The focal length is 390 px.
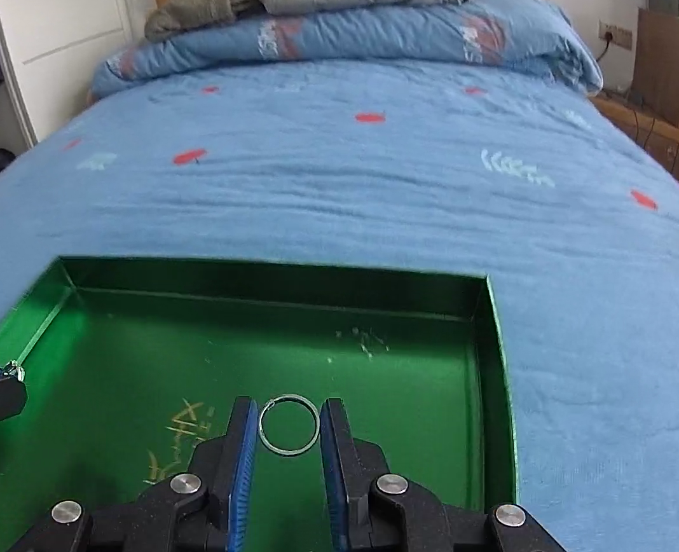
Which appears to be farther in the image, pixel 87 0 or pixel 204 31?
pixel 87 0

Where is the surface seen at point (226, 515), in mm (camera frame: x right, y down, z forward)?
(-22, 48, 66)

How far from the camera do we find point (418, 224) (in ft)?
1.03

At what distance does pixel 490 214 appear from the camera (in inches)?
12.94

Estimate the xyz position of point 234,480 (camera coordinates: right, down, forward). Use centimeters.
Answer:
(-2.2, 4.5, 7.5)

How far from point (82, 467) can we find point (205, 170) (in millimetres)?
340

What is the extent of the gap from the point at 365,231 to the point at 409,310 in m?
0.10

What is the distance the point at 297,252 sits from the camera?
28.6cm

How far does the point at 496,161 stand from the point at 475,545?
0.43m

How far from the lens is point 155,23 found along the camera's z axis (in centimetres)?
91.5

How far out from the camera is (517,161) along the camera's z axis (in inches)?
16.69

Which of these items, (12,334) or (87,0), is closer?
(12,334)

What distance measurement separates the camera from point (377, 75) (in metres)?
0.76

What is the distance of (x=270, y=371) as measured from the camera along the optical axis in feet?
0.66

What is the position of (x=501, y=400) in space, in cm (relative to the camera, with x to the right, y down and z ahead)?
(7.1, 5.1, 15.2)

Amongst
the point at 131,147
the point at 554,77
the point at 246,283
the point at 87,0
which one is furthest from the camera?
the point at 87,0

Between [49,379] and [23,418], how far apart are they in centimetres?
3.2

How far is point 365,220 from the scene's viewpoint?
0.32 metres

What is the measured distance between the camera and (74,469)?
0.15m

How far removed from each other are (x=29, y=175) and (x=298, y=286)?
2.049 ft

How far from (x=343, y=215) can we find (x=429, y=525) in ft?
0.93

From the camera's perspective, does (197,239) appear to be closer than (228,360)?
No

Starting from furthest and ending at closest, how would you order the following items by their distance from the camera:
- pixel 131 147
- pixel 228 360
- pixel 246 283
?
pixel 131 147 > pixel 246 283 > pixel 228 360
